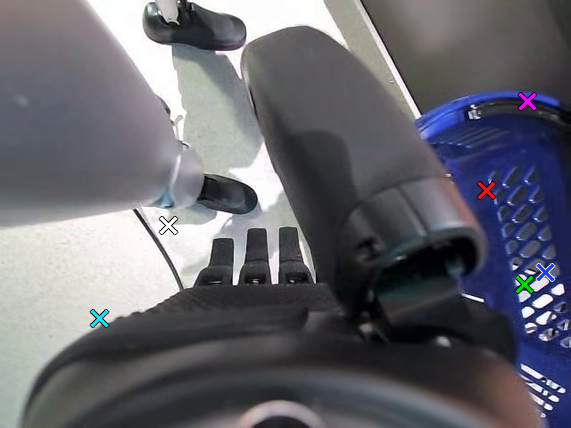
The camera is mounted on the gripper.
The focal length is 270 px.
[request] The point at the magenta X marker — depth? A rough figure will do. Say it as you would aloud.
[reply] twenty-nine centimetres
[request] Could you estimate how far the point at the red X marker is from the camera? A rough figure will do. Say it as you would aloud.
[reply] forty-two centimetres
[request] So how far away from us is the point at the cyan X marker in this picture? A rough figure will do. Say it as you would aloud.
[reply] fifty-four centimetres
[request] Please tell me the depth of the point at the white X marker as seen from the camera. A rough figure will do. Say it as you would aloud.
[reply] fifty-five centimetres
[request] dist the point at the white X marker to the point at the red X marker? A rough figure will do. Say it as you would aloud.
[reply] fifty-seven centimetres
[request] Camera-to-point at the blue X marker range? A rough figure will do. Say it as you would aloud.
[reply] thirty-eight centimetres
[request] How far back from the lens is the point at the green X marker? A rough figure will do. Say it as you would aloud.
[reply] forty-one centimetres
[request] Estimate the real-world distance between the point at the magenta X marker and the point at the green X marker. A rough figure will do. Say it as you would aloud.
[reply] twenty-eight centimetres
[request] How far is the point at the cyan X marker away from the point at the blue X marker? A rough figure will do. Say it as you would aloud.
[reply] seventy-six centimetres
